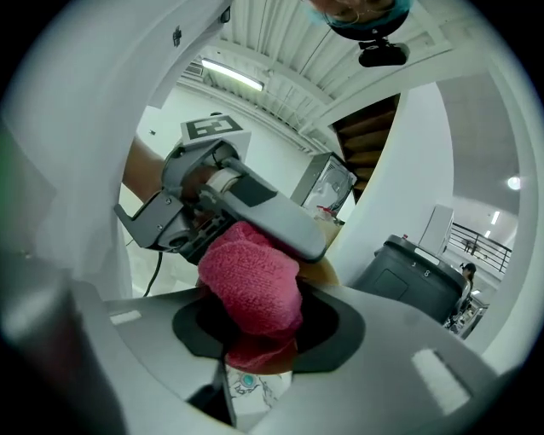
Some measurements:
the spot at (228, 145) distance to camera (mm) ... 97
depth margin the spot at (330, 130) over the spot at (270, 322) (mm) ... 1874
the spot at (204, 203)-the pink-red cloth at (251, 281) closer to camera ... pink-red cloth at (251, 281)
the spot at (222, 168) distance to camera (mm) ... 110
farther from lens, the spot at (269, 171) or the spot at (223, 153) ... spot at (269, 171)
